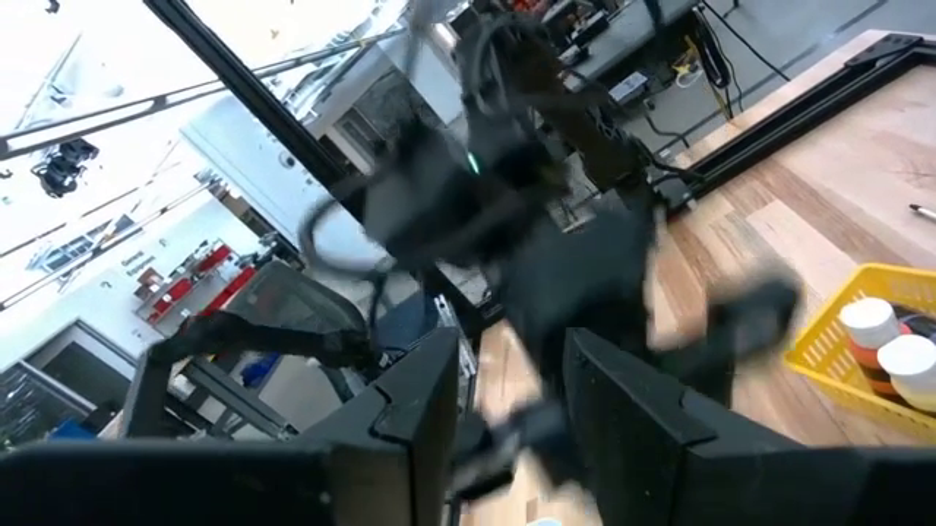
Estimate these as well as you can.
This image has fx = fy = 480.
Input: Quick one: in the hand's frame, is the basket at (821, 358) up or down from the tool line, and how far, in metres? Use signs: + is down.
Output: +0.145
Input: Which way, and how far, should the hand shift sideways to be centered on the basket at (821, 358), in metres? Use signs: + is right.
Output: +0.269
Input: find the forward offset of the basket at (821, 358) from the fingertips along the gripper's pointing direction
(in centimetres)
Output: 22.8
